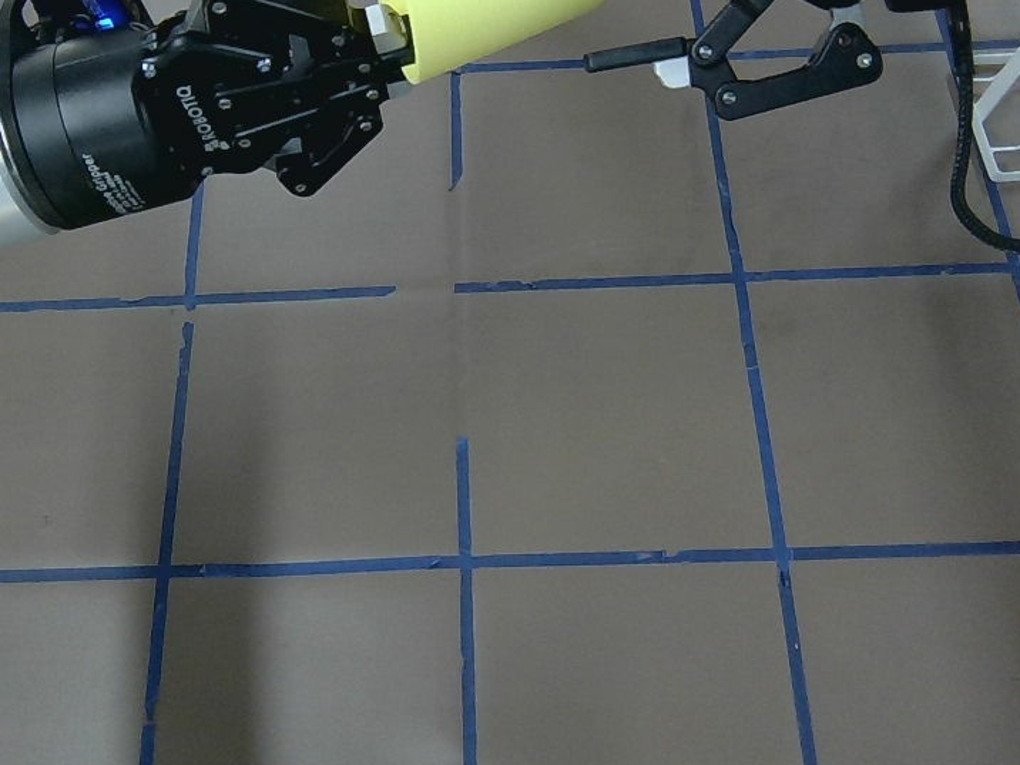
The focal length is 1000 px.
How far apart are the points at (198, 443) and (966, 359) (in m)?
0.647
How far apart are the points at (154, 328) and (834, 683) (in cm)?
62.2
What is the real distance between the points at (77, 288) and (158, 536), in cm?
24.7
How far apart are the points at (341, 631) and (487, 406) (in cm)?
21.4
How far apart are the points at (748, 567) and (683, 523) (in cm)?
5.8
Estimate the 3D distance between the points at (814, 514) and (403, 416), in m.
0.338
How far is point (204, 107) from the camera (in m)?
0.406
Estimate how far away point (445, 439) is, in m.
0.828
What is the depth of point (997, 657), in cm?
74.1
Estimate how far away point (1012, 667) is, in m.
0.739
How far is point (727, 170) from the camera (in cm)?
91.7
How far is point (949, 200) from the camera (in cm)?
89.8
